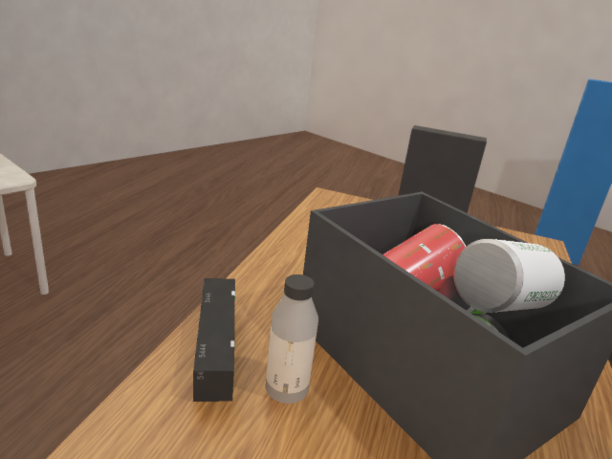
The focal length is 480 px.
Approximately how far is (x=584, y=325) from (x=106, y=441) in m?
0.459

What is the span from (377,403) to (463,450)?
11.8cm

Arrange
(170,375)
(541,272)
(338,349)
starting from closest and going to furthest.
1. (541,272)
2. (170,375)
3. (338,349)

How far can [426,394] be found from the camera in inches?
18.68

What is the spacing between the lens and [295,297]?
48.2 cm

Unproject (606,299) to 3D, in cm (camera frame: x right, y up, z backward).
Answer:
(31.8, -7.4, -50.5)

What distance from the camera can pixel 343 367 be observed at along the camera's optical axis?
588 millimetres

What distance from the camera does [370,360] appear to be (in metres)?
0.541

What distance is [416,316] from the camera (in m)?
0.469

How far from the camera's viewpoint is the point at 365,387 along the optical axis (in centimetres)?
55.7

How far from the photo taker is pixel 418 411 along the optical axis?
489mm

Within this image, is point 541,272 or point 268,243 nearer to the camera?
point 541,272

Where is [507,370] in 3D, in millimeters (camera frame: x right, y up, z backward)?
(165, -116, -392)

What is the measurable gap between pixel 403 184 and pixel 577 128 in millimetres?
900

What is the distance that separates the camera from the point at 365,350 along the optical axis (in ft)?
1.790

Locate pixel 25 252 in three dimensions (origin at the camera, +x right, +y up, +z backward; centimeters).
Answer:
(-123.2, -10.3, -209.6)

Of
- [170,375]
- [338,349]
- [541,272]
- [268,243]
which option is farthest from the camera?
[268,243]

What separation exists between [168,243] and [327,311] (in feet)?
6.074

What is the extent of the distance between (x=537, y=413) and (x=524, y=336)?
15.0cm

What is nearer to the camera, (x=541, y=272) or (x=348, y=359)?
(x=541, y=272)

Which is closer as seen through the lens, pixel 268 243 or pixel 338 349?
pixel 338 349

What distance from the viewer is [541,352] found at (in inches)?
15.50

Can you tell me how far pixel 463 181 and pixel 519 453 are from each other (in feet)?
7.539
